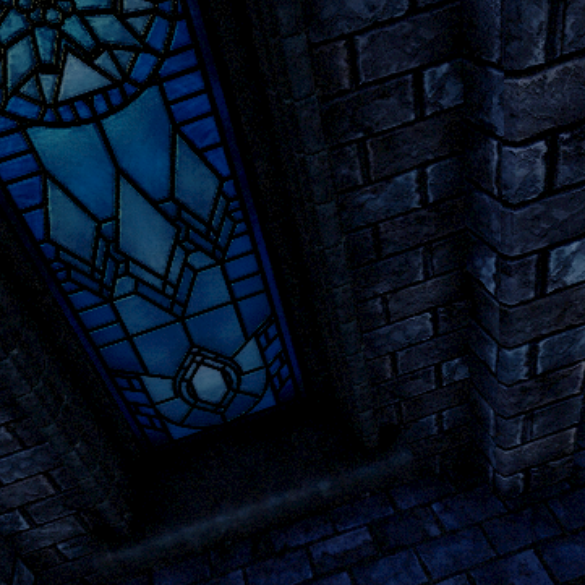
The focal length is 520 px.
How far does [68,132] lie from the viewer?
1.79 meters

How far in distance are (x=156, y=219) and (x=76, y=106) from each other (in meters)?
0.56

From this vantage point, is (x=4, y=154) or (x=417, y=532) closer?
(x=4, y=154)

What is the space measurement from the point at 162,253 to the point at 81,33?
94cm

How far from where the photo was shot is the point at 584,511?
3.12 meters

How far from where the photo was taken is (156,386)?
105 inches

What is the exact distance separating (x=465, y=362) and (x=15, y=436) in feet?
7.29

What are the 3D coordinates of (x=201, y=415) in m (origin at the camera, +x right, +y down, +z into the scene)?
(-0.52, 0.66, 2.87)

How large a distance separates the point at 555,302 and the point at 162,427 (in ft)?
6.50

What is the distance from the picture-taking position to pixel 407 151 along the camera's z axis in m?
2.01

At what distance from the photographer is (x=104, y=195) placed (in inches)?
77.9

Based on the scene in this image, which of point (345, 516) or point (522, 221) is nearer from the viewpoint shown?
point (522, 221)

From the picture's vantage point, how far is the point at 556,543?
302 centimetres

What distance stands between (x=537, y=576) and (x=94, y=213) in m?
2.78

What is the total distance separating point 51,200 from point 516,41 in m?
1.70

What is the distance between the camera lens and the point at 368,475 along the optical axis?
287 cm

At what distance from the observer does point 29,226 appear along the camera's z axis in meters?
1.95

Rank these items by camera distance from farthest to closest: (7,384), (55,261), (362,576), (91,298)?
(362,576) > (91,298) > (55,261) > (7,384)

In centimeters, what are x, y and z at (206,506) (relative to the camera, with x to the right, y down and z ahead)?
(-48, 112, 281)

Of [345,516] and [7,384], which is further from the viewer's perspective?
[345,516]

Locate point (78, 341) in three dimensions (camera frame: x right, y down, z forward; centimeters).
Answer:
(-101, 22, 233)

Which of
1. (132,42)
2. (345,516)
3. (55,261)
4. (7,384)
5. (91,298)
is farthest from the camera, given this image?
(345,516)

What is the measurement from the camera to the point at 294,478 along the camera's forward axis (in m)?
2.86
